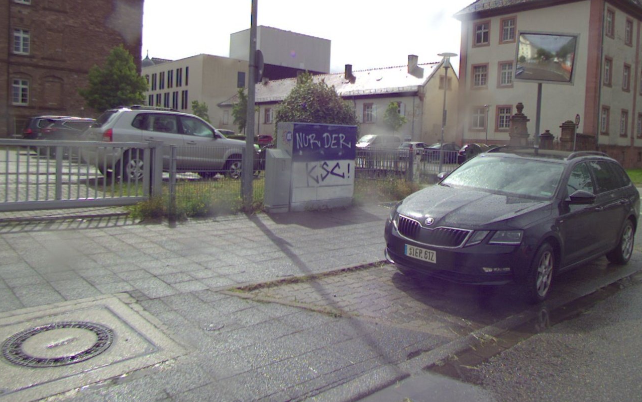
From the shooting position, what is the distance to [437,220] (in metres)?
5.10

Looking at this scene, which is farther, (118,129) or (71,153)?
(118,129)

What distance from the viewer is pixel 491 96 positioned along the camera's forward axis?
1540 inches

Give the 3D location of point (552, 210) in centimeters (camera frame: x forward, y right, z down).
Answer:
(536, 245, 8)

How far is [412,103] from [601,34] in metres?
16.1

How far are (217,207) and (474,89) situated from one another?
35.7 m

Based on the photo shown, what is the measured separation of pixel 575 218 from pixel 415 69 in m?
44.7

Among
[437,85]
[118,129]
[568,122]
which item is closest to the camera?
[118,129]

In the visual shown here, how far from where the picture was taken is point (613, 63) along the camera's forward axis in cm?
3489

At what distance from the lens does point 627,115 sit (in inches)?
1485

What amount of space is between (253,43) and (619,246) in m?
6.45

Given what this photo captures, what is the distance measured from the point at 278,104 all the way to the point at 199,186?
4784 millimetres

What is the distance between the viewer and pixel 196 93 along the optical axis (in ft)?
257

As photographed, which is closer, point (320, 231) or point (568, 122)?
point (320, 231)

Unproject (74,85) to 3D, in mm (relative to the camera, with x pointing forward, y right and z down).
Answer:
(40026, -20330, -9144)

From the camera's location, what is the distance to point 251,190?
909 centimetres

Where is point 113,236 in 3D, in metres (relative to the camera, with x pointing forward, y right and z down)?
(6.56, -2.73, 0.44)

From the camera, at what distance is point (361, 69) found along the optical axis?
178 ft

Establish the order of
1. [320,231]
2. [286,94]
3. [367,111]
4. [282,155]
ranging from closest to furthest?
1. [320,231]
2. [282,155]
3. [286,94]
4. [367,111]

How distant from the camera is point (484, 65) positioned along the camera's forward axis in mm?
39585

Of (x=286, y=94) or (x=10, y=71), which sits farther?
(x=10, y=71)

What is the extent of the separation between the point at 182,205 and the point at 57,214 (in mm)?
1852

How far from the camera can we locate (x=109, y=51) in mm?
35321
